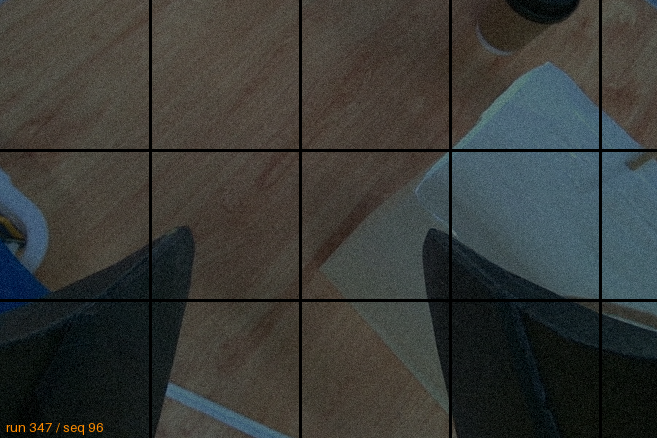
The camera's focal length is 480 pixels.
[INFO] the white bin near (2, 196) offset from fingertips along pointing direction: 134 millimeters
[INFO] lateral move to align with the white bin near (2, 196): 231 millimeters left
